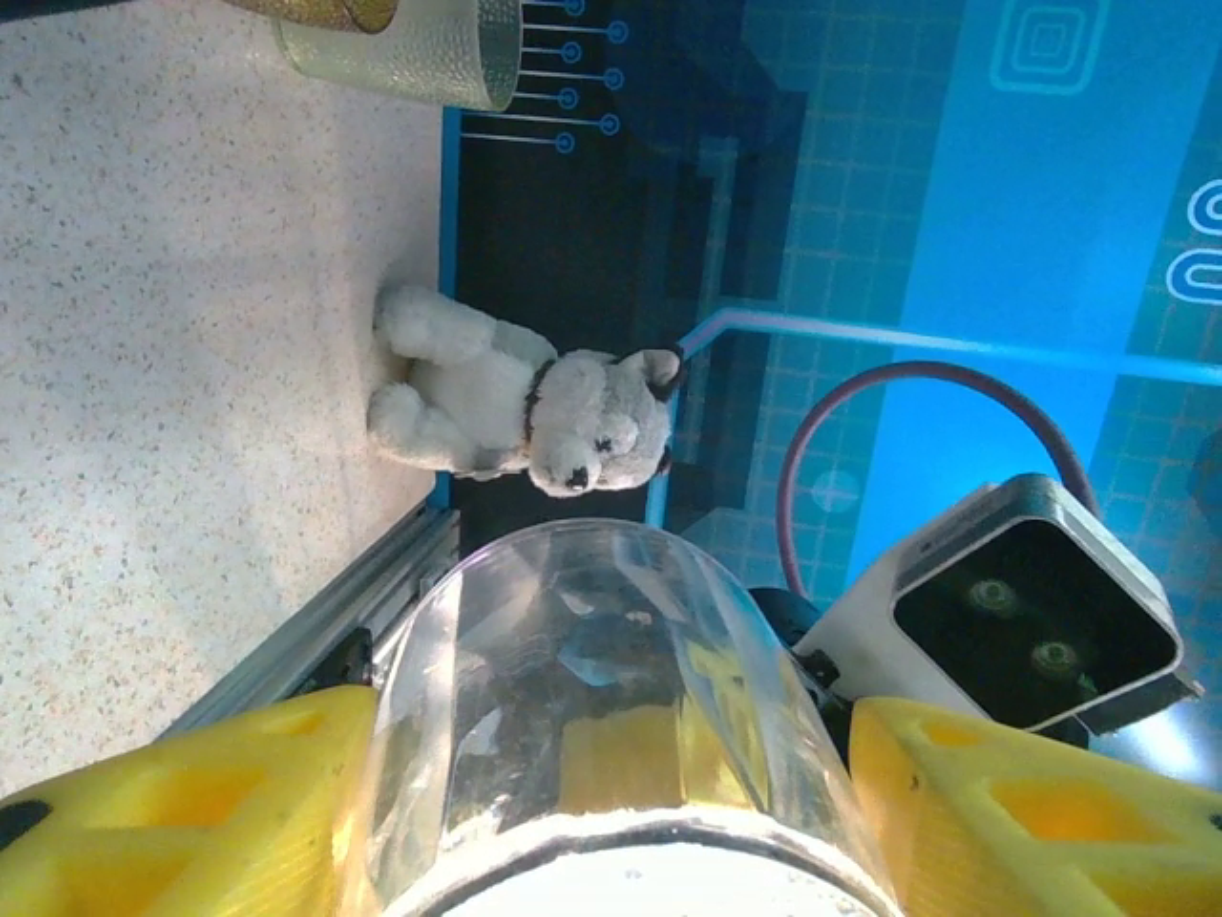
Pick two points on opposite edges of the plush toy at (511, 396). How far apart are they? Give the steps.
Physical size ~ 20.7 cm
Edges: (409, 375), (670, 431)
Apparent size = sqrt((670 - 409)**2 + (431 - 375)**2) = 267 px
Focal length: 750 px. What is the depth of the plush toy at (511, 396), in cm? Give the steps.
Distance from the camera = focal length * physical size / apparent size = 750 * 20.7 / 267 = 58.1 cm
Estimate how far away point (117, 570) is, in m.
0.32
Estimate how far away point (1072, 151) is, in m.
0.60
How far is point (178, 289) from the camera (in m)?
0.34
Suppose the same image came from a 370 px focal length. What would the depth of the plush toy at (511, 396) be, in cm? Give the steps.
Distance from the camera = focal length * physical size / apparent size = 370 * 20.7 / 267 = 28.7 cm
